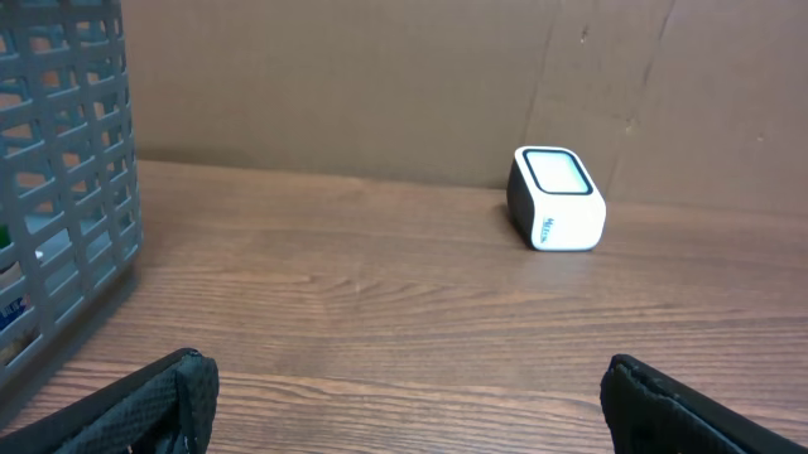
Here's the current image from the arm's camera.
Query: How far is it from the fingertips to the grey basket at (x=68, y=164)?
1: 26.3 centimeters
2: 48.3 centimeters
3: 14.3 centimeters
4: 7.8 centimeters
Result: 1
